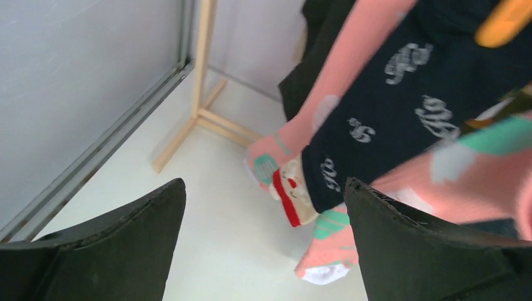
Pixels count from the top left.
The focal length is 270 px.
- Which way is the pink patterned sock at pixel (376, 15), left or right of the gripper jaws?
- right
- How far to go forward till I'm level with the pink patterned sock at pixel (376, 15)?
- 113 millimeters
